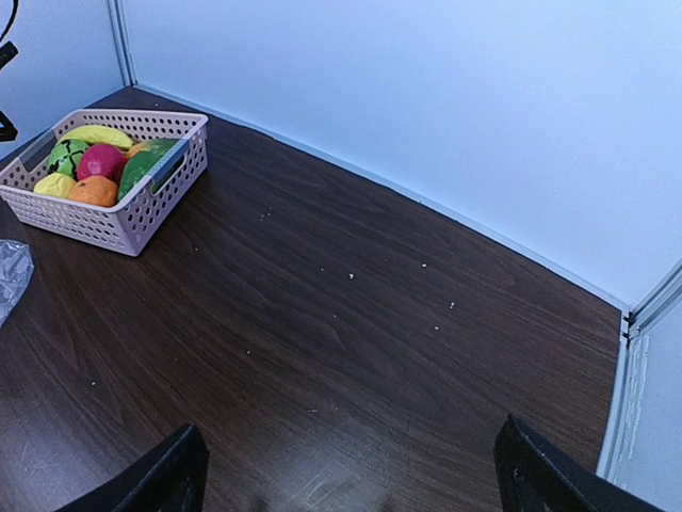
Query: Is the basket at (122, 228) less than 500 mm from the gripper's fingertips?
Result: Yes
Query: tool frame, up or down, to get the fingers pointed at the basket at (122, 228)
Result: Down
